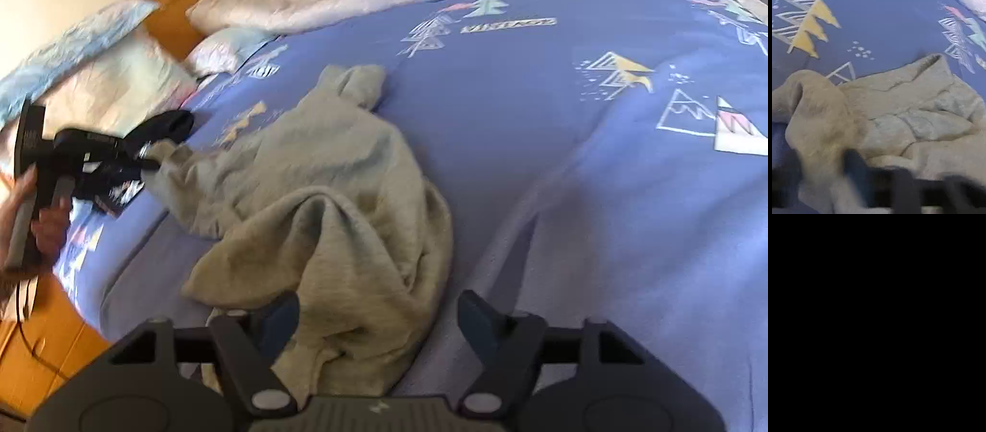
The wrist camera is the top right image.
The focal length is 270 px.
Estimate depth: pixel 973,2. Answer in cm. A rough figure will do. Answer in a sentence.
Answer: The estimated depth of pixel 973,2 from the camera is 76 centimeters.
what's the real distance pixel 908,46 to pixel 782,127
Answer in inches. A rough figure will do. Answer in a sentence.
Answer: Pixel 908,46 and pixel 782,127 are 11 inches apart.
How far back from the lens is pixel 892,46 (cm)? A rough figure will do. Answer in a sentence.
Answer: The z-distance from the camera to pixel 892,46 is 41 centimeters.
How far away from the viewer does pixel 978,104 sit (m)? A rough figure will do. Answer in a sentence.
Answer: The camera is separated from pixel 978,104 by 0.36 meters.
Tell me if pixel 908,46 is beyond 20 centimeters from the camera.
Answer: Yes
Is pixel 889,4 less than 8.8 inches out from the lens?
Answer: No
